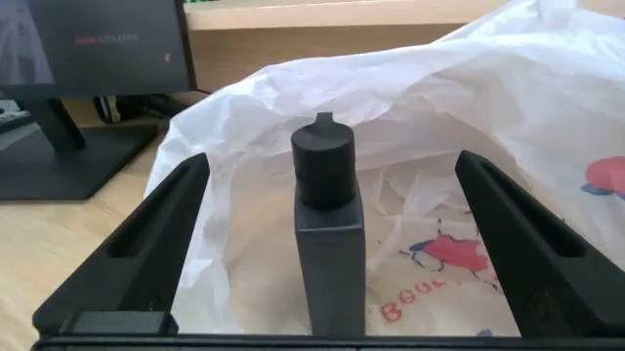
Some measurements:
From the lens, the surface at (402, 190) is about 30.5 cm away.
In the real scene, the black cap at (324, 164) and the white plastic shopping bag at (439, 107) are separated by 11.5 cm, point to point.
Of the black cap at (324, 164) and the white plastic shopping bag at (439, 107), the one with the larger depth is the white plastic shopping bag.
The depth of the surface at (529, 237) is 8.0 cm.
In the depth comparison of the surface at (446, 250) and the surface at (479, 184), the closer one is the surface at (479, 184).
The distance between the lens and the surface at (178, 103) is 51.6 cm.
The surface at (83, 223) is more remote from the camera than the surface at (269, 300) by 10.7 cm.
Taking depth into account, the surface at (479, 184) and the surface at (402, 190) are 20.1 cm apart.
